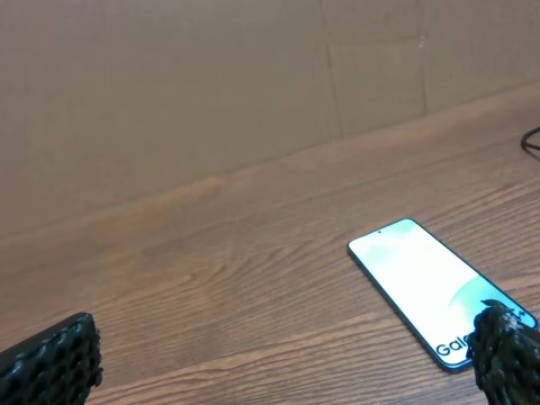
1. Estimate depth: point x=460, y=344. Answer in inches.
Close to 9.9 inches.
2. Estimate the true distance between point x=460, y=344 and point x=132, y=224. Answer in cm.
It comes to 47.1 centimeters.
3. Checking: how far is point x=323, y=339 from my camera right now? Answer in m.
Looks like 0.295 meters.
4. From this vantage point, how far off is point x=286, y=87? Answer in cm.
58.6 centimeters.
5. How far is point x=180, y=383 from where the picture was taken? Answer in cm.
About 29.8 centimeters.
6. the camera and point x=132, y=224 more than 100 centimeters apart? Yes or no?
No
